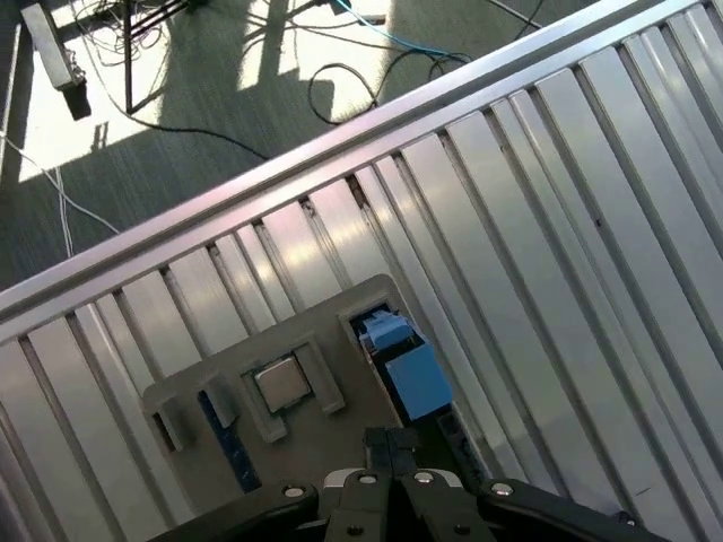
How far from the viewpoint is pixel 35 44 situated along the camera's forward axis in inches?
43.58

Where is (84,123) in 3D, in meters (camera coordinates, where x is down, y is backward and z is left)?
(-0.406, -1.181, 0.731)

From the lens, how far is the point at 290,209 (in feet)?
1.14

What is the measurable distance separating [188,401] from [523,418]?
0.838 feet

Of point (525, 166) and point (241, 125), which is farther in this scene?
point (241, 125)

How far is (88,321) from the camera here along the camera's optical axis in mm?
341

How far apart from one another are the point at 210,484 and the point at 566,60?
16.77 inches

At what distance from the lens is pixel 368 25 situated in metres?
1.21

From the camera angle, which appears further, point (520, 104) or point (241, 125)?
point (241, 125)

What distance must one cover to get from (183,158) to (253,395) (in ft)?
3.37

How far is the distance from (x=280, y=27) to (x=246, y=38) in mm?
96

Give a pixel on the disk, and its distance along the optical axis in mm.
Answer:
[410,367], 185 mm

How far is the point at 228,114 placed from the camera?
1.19 m

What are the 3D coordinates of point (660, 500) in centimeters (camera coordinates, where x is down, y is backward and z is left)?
(17.5, -34.4, -23.4)

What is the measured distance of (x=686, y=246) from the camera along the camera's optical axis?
0.35 meters

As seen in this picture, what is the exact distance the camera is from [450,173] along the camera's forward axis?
350 millimetres

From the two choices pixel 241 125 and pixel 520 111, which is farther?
pixel 241 125

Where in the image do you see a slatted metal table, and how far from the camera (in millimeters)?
[589, 227], 351 millimeters

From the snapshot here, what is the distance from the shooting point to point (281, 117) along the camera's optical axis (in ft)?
3.92
